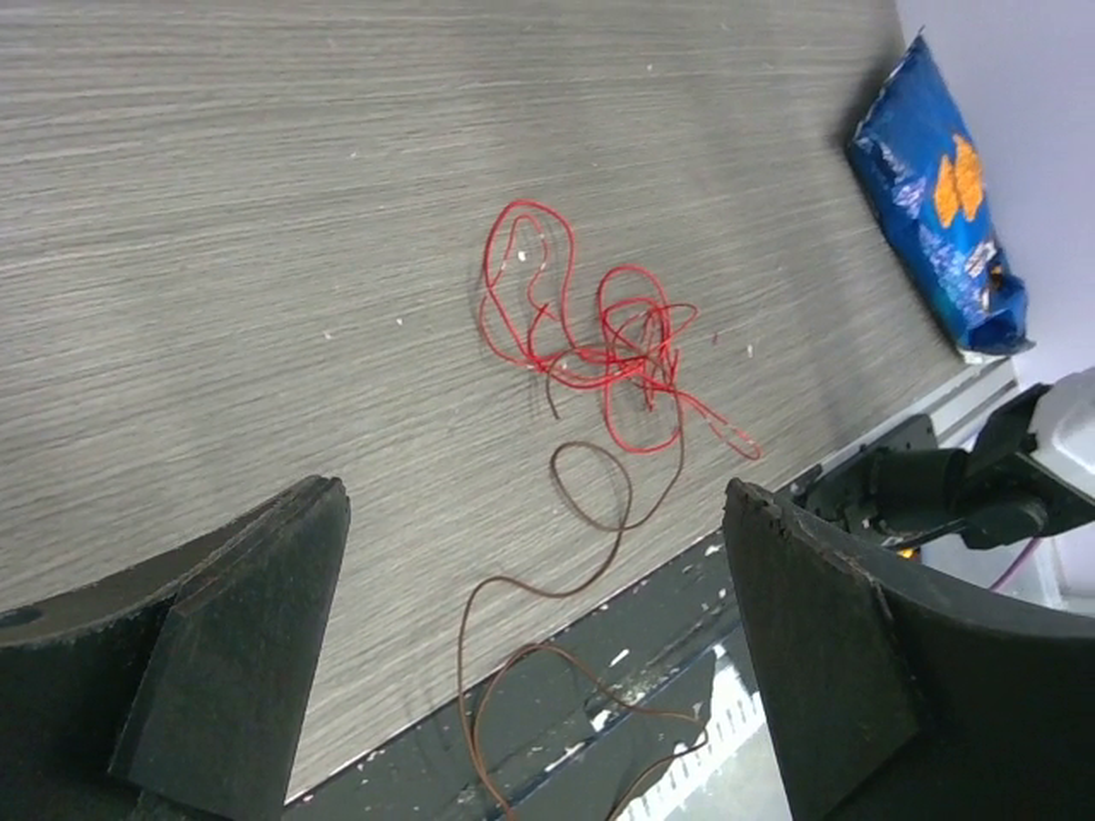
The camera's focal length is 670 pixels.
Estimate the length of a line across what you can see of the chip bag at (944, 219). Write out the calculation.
Actual size ≈ 26.4 cm
Opposite edges: (882, 89), (1007, 353)
Size in pixels = sqrt((1007 - 882)^2 + (353 - 89)^2) = 292 px
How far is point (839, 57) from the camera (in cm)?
55.9
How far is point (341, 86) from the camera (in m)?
0.304
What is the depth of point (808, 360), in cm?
49.2
